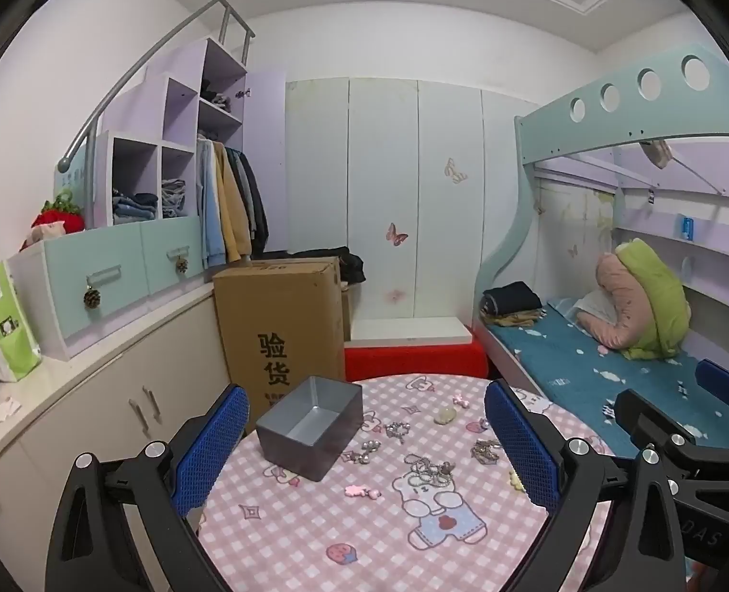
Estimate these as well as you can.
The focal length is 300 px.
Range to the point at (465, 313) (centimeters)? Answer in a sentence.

The point at (465, 313) is at a depth of 177.6 centimeters.

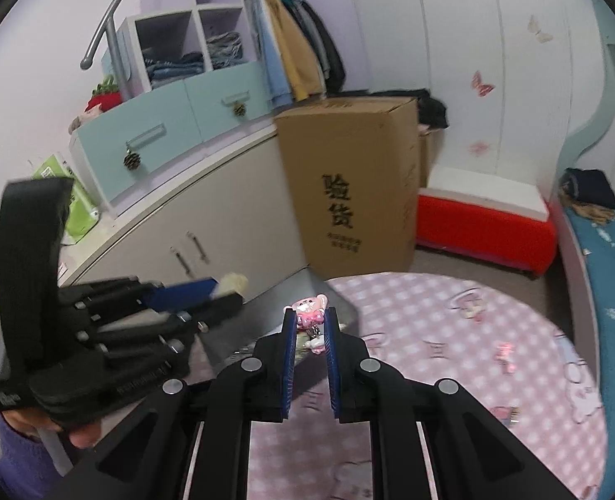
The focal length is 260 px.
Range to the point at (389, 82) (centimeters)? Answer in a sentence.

The point at (389, 82) is at a depth of 110.3 centimeters.

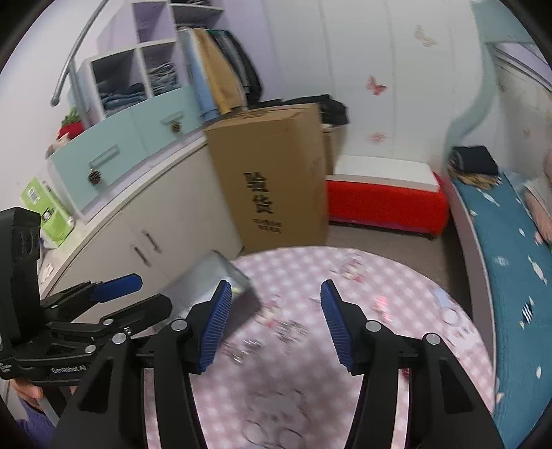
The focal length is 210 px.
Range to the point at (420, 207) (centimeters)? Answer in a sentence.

The point at (420, 207) is at a depth of 101.9 centimeters.

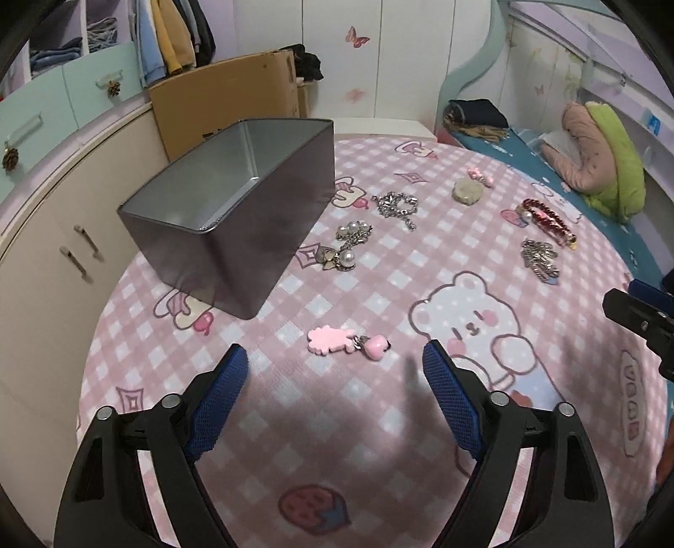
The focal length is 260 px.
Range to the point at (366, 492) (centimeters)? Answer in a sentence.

The point at (366, 492) is at a depth of 8.9 centimeters.

